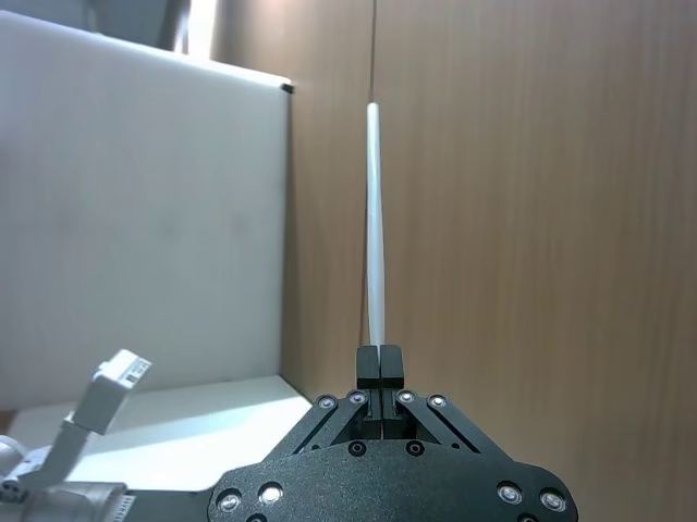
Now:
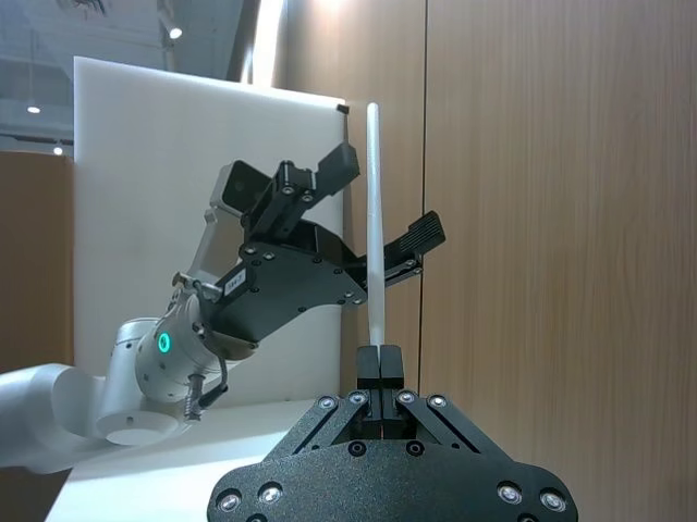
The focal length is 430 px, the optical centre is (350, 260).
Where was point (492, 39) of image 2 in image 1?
[438, 35]
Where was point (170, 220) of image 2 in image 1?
[103, 195]
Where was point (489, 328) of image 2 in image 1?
[427, 309]
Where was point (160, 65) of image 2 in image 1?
[81, 22]
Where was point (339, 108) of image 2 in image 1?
[283, 87]
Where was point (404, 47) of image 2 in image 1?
[352, 32]
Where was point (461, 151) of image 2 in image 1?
[405, 141]
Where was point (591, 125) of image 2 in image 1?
[524, 126]
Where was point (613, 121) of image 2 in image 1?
[542, 123]
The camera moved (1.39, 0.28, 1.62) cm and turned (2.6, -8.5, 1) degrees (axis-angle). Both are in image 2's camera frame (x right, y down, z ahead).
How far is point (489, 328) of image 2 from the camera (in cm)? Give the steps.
Same point in image 1: (427, 309)
Lens distortion: small
With the camera's turn undone = (427, 309) rotated by (-2.6, 8.5, -1) degrees = (497, 329)
Disparity in x = 497 - 489 = 8 px, too small to triangulate
Depth ≈ 50.7 cm
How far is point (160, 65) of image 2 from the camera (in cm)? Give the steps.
Same point in image 1: (81, 22)
Lens distortion: small
With the camera's turn undone = (81, 22) rotated by (-2.6, 8.5, -1) degrees = (164, 67)
Disparity in x = 164 - 160 = 4 px, too small to triangulate
Depth ≈ 326.2 cm
